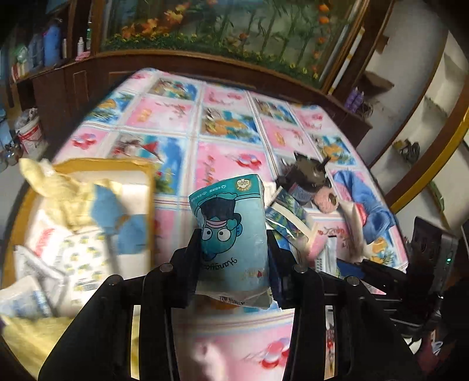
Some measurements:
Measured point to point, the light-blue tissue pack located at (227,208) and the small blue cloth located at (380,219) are 289 mm apart.
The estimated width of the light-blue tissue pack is 39 mm.
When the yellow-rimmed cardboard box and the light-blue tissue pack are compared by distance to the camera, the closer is the light-blue tissue pack.
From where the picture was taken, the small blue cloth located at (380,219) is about 233 mm away.
